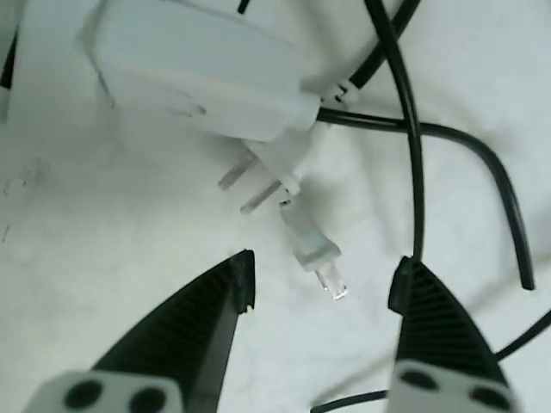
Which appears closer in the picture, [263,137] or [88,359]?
[263,137]

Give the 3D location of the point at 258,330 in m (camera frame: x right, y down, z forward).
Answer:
(-0.006, 0.060, 0.182)

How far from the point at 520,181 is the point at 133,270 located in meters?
0.16

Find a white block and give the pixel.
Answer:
(188, 64)

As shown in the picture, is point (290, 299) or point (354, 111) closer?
point (354, 111)

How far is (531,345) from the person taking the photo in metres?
0.19

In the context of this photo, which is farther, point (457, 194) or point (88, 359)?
point (88, 359)

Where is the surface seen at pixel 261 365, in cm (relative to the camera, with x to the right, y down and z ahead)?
(-0.5, 8.0, 19.0)

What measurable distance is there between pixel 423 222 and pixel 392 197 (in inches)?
0.60

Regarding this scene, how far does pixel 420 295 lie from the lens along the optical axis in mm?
106

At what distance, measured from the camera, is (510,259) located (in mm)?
169

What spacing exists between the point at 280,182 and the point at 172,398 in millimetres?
94

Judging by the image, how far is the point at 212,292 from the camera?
0.11 meters

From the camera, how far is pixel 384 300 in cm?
17.6

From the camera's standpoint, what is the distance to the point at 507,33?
0.13 meters

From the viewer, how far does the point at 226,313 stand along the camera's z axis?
0.353 feet

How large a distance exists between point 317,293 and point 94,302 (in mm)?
99

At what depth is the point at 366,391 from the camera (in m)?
0.20

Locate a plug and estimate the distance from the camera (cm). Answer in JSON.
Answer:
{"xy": [281, 158], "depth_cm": 14.5}
